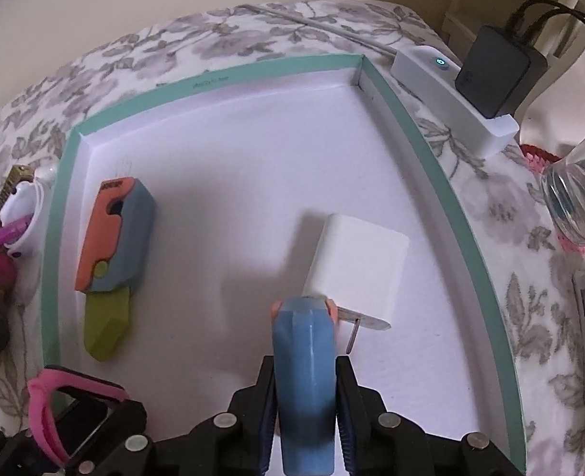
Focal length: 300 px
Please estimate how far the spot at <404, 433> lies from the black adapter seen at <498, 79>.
The segment joining the spot at <404, 433> and the black adapter seen at <498, 79> has a length of 8.2 inches.
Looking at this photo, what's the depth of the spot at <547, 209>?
The distance from the camera to the spot at <547, 209> is 6.8 inches.
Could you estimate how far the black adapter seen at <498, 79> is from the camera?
The distance between the lens and the black adapter seen at <498, 79> is 5.5 inches.
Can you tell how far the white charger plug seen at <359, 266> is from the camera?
The depth at the white charger plug seen at <359, 266> is 4.7 inches.
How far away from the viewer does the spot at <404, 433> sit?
Relative to the camera, the spot at <404, 433> sits at a depth of 2.5 inches.
